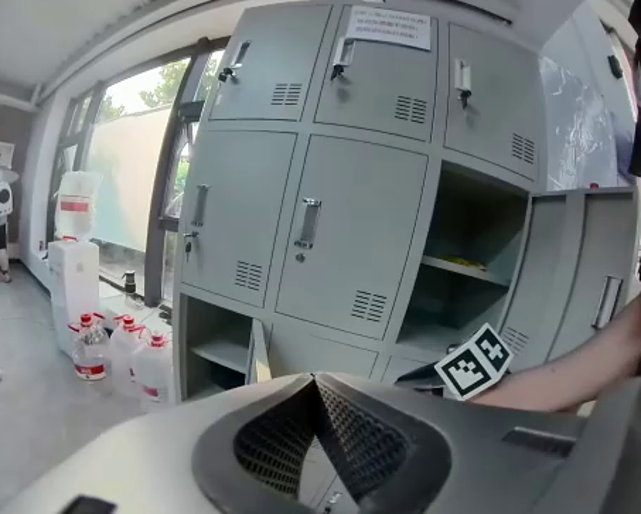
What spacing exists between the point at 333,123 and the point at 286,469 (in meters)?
0.55

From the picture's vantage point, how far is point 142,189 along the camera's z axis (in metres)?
1.37

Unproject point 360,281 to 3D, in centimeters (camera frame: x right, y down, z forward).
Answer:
(8.6, 5.2, 45.7)

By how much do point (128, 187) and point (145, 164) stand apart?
275 millimetres

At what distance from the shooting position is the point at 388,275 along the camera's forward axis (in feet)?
1.47

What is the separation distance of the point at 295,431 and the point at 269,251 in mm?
426

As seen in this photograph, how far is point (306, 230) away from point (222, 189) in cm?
23.7

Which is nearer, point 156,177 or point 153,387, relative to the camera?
point 153,387

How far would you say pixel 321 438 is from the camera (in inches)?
3.52

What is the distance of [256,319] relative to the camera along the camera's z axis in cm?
49.6

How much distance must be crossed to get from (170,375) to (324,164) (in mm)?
1150

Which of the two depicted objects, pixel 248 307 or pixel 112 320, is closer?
pixel 248 307

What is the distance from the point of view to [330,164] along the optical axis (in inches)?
17.71

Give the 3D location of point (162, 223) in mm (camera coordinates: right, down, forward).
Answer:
(-1156, -268, 1336)

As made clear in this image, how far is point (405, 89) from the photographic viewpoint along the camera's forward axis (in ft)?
1.35

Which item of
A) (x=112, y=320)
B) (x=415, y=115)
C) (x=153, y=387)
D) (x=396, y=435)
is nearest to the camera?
(x=396, y=435)

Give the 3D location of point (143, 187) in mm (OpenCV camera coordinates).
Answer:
(-1395, -582, 1365)

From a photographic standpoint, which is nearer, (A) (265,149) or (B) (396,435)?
(B) (396,435)

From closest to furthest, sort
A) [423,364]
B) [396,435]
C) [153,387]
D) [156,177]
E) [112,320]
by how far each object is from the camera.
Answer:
[396,435], [423,364], [153,387], [112,320], [156,177]

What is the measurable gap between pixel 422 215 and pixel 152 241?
170.8 centimetres

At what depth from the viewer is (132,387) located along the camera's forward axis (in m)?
0.83

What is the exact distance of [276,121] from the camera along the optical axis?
0.46 m

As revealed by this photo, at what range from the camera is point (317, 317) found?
1.559 ft
